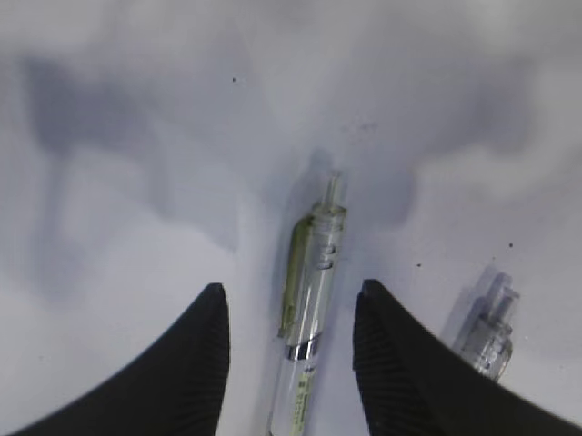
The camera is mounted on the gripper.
Q1. depth of the point at x=326, y=242
Give it in m. Number only.
A1. 0.139

Q2. So how far away from us is the point at x=144, y=190 in this picture? Give it in m. Number only.
A2. 0.147

Q3. Quick sanity check: the point at x=379, y=242 more than 0.1m out from the camera? Answer yes or no.
A3. Yes.

Q4. I want to know how far the point at x=209, y=176 is from the camera. Give it in m. Number only.
A4. 0.145

